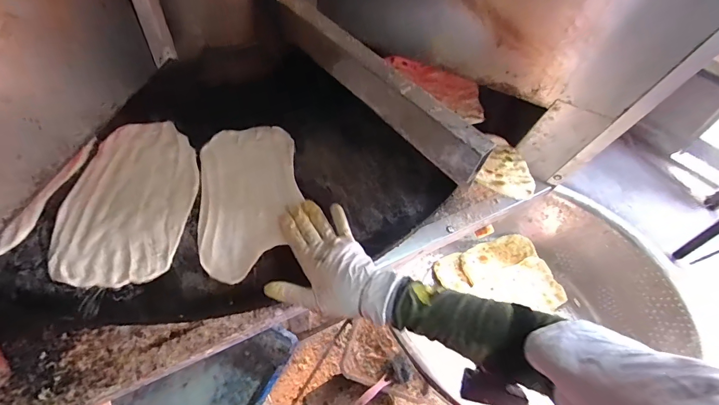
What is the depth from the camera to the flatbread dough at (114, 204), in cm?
51.0
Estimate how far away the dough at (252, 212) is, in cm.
53.9
